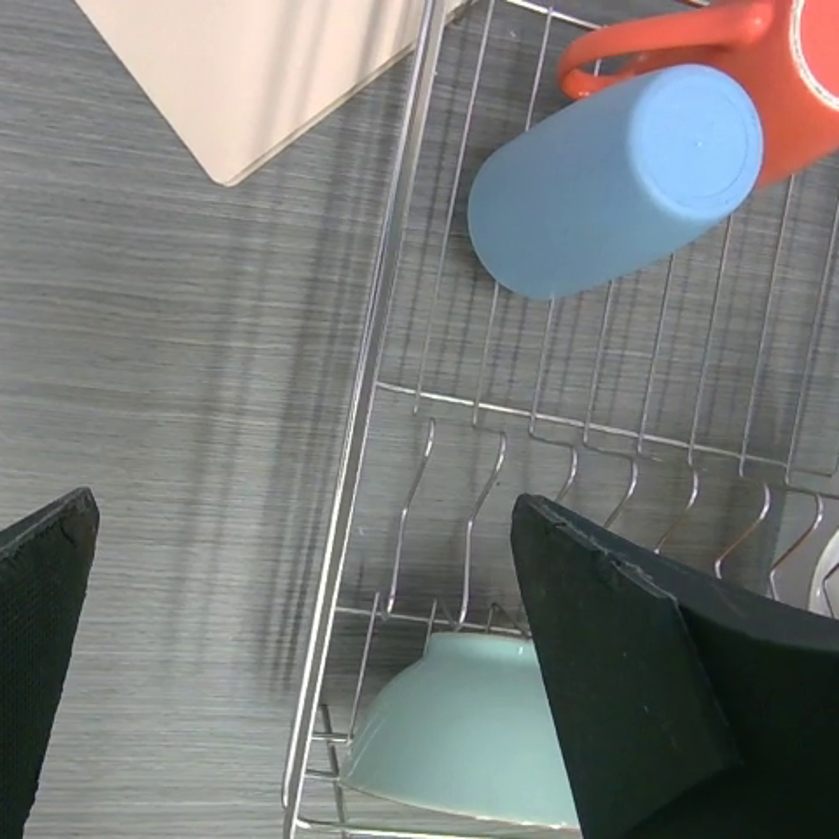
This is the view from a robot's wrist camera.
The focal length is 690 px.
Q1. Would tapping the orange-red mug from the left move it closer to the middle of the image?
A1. no

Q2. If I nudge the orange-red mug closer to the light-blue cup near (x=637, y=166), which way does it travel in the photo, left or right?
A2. left

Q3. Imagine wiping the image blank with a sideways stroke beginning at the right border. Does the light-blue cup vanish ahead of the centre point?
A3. yes

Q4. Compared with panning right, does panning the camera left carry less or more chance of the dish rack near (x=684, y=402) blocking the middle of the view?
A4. less

